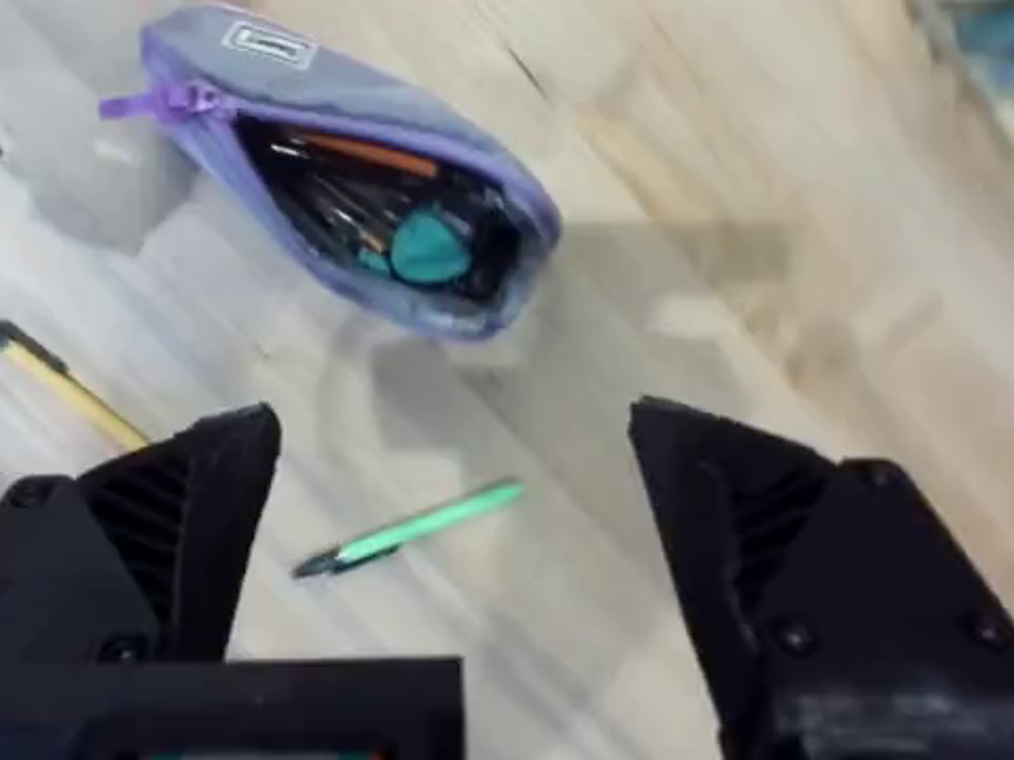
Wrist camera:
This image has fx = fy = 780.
the yellow pen at (60, 380) distance to camera: 0.44 meters
true width of the bag at (346, 178): 0.09 meters
distance camera to the green pen at (407, 526): 0.45 meters
true length of the bag at (346, 178): 0.21 meters
